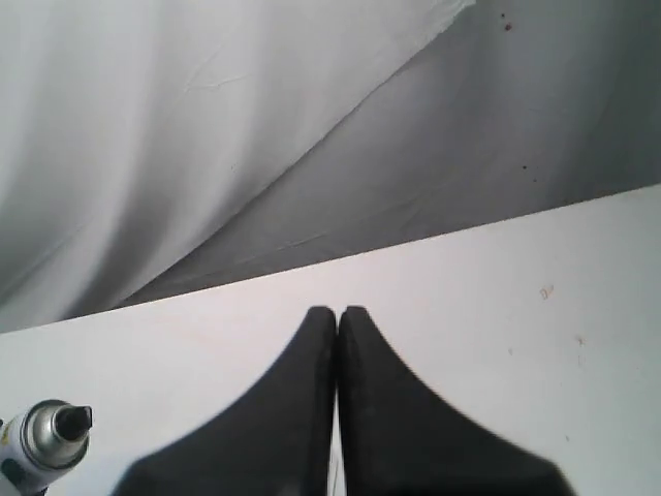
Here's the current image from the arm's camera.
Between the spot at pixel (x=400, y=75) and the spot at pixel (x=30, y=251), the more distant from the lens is the spot at pixel (x=30, y=251).
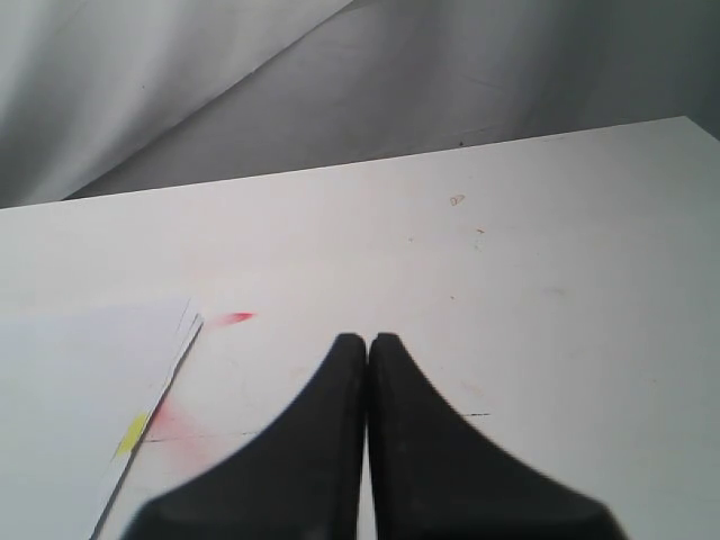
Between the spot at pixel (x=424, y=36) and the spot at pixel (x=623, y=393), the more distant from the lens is the spot at pixel (x=424, y=36).
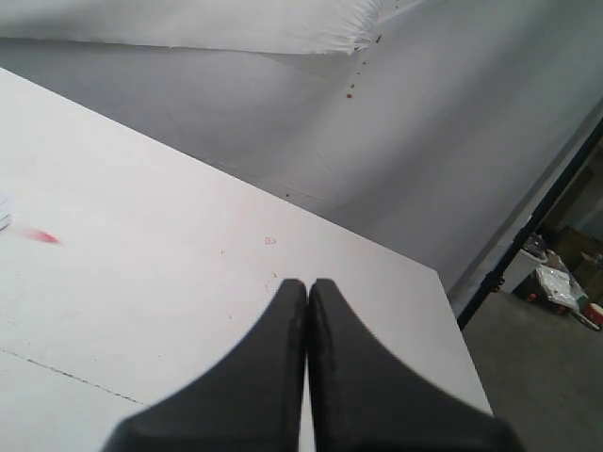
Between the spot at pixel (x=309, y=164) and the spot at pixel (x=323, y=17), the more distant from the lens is the spot at pixel (x=309, y=164).
